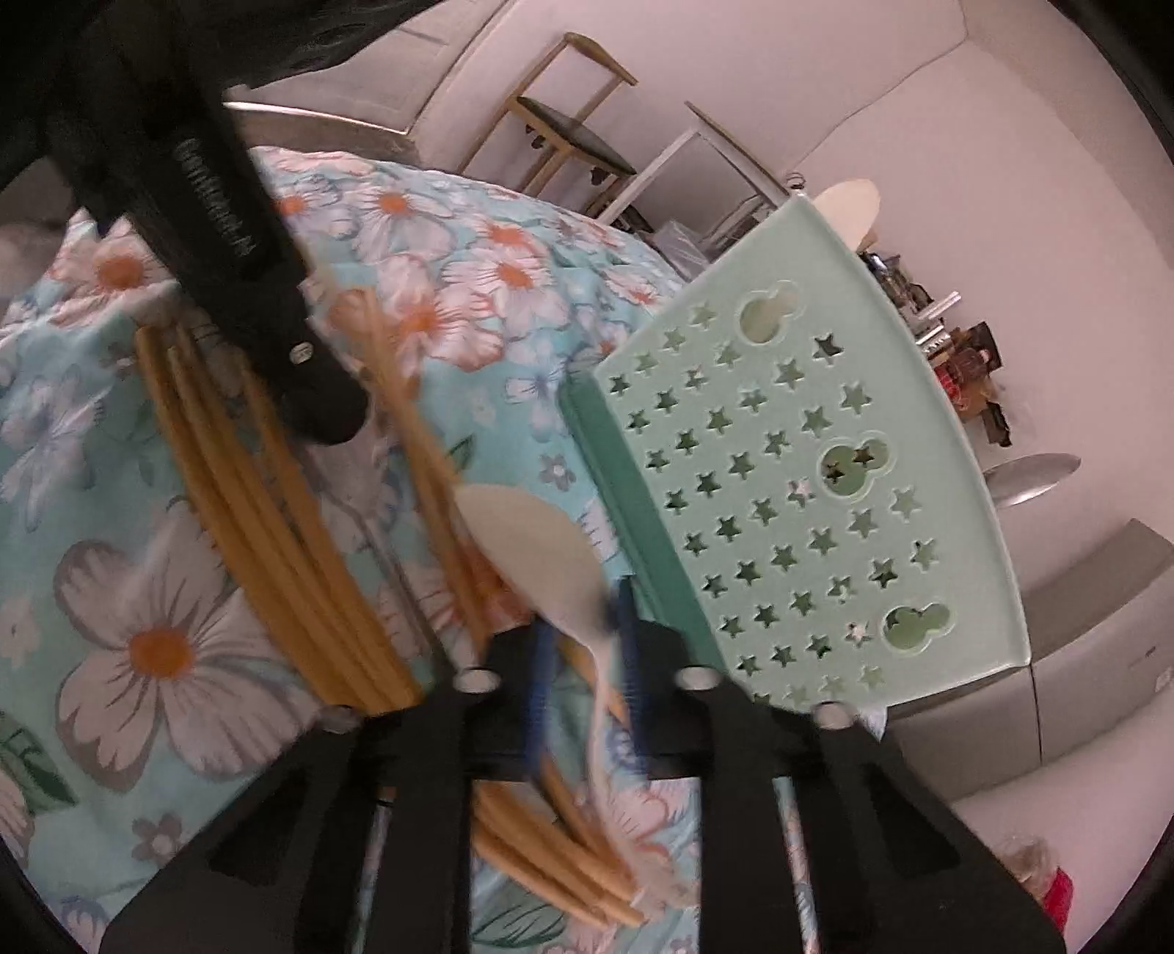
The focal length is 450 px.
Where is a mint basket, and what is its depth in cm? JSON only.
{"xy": [793, 485], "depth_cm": 14.3}
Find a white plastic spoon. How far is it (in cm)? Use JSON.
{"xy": [533, 551], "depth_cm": 11.9}
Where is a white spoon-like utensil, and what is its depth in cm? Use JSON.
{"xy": [852, 206], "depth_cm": 13.5}
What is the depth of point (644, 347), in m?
0.179
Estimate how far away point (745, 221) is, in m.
1.504
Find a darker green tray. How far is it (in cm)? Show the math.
Location: (632, 529)
Opposite edges: (615, 534), (659, 515)
Size in the image = sqrt((659 - 615)**2 + (534 - 515)**2) = 48 px
Real size ~ 2.0 cm
Depth = focal length * real size / size in the image = 450 * 2.0 / 48 = 18.8 cm
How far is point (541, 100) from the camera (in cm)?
115.1
